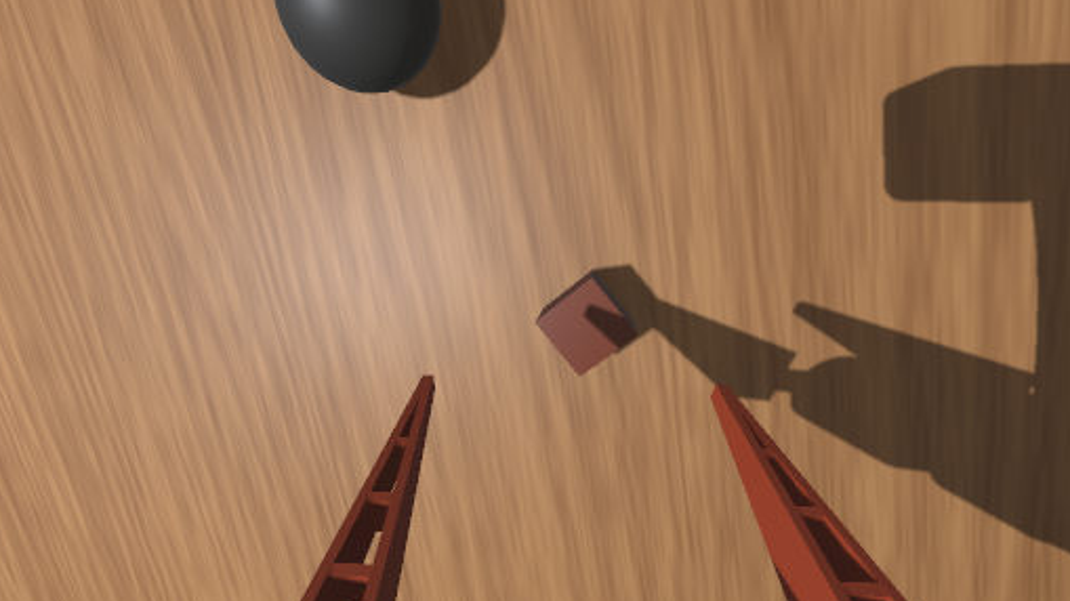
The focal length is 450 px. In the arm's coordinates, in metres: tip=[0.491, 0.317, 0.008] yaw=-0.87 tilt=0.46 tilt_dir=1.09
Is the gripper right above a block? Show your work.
Block: pixel (587, 324)
Going straight down, the gripper lands at: (582, 326)
Error right in the image ≈ 0.002 m
Error up in the image ≈ 0.001 m
Image right, in the arm's axes = (cos(yaw), sin(yaw)) = (cos(-0.87), sin(-0.87)) = (0.645, -0.764)
Image up, in the arm's axes = (-sin(yaw), cos(yaw)) = (0.764, 0.645)
Move = error right × image right + error up × image up = 0.002 × (0.645, -0.764) + 0.001 × (0.764, 0.645) = (0.002, -0.001) m
New position = tip + move = (0.491, 0.317) + (0.002, -0.001) = (0.493, 0.316) m
Distance to move = √(0.002² + (-0.001)²) = 0.002 m
Lined up (within 0.02 m)? 0.002 < 0.02, so yes
